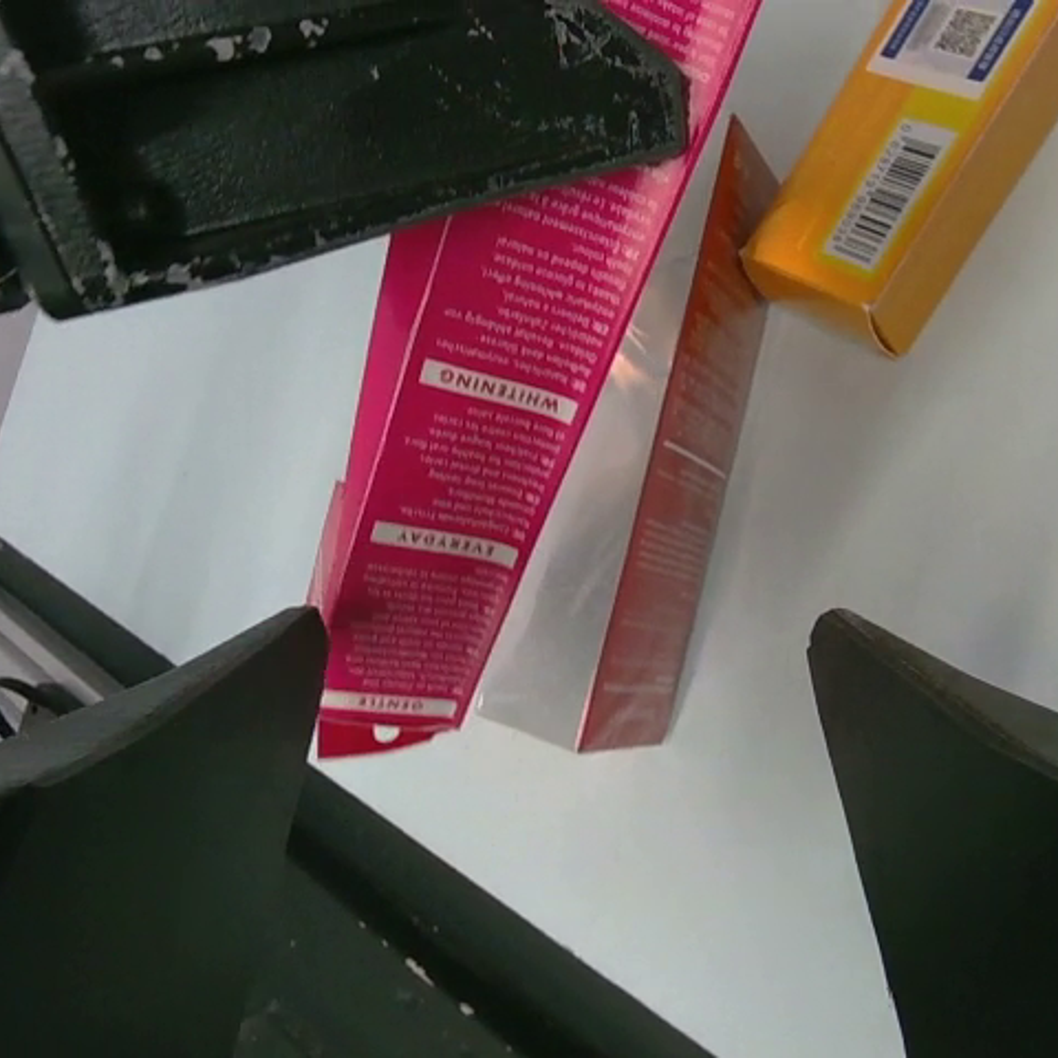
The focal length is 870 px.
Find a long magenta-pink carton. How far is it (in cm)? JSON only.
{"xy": [505, 307], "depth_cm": 13.5}
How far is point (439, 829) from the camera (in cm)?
34.0
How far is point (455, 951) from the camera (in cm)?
33.1
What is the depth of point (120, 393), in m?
0.516
